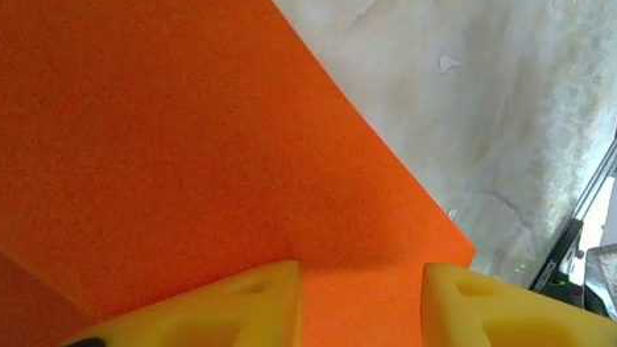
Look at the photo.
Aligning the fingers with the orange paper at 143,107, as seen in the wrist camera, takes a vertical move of 40 mm up.
